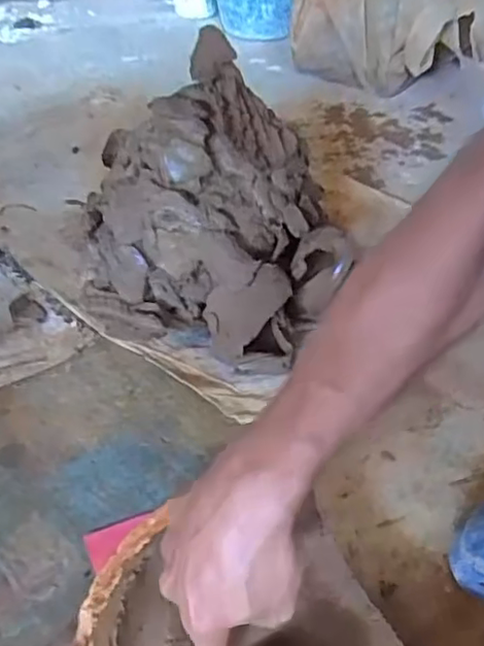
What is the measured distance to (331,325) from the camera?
0.36 meters

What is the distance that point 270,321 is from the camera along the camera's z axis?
2.118ft

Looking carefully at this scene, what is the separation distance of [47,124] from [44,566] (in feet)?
2.55

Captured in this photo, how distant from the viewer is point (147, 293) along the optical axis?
72.3cm

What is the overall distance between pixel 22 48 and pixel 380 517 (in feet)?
3.91

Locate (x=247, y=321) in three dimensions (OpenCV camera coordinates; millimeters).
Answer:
(8, 5, 626)

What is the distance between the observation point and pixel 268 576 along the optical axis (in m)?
0.32

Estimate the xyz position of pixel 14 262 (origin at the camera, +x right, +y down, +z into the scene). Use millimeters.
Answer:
(-267, -62, 785)

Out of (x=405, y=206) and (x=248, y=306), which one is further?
(x=405, y=206)

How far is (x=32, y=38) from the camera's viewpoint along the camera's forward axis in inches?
54.42

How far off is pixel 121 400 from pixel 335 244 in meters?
0.27

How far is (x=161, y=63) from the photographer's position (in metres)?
1.26

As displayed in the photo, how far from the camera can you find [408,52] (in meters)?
1.03

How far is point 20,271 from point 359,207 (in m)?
0.45

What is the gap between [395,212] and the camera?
2.880 ft

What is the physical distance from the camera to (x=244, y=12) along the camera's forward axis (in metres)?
1.32

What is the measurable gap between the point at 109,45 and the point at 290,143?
2.394 ft

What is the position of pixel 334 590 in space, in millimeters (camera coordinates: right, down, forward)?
(70, 202, 433)

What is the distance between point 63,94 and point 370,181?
1.867ft
